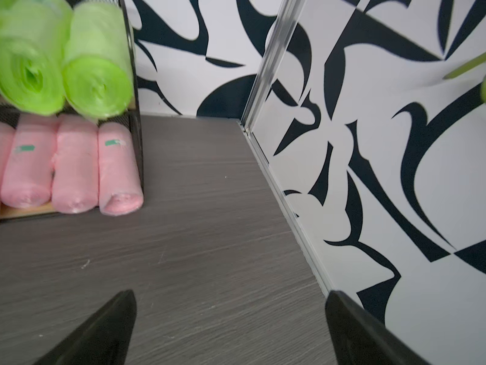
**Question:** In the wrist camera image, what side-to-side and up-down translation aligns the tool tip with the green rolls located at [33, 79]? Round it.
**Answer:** left by 15 centimeters and up by 9 centimeters

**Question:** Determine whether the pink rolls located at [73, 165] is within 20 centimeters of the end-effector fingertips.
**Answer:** no

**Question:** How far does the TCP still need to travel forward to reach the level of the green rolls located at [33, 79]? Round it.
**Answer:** 11 centimeters

